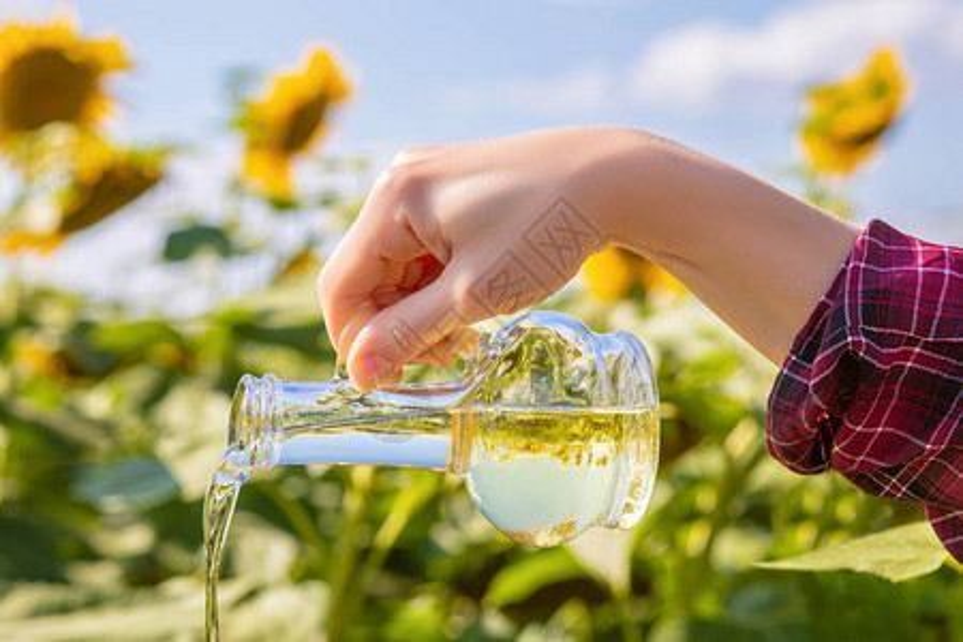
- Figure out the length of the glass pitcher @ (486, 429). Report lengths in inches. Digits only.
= 6.2
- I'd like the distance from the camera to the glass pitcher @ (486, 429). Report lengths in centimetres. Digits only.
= 71.7
